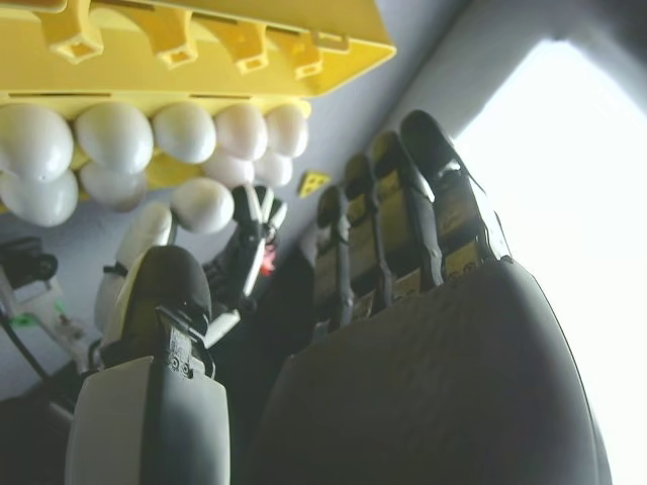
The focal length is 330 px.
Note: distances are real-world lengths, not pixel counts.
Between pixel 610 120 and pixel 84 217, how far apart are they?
0.500 meters

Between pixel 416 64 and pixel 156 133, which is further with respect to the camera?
pixel 416 64

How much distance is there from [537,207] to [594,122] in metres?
0.103

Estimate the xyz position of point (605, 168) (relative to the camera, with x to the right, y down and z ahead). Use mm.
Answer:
(255, -88, 324)

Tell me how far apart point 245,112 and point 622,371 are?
49.9cm

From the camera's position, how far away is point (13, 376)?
1.558 ft

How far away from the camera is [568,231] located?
375 millimetres

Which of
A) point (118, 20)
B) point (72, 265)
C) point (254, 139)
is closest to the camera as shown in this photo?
point (118, 20)

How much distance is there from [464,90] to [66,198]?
1.313 feet

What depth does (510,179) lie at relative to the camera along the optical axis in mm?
396

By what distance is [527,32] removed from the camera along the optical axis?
12.90 inches

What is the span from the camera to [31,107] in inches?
6.81

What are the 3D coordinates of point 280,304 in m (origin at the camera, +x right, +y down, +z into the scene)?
(-0.168, 0.121, 0.849)

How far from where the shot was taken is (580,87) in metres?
0.310

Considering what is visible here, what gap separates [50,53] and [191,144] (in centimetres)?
8.4

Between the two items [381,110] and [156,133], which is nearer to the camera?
[156,133]

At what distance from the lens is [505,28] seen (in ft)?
1.121

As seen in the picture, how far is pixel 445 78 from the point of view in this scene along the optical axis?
406mm

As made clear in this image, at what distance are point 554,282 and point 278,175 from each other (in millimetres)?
352

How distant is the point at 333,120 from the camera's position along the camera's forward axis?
0.408 m

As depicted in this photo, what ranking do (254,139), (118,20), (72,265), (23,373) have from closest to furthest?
(118,20)
(254,139)
(72,265)
(23,373)

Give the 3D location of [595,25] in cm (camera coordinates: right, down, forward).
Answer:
(22.0, -20.4, 28.6)
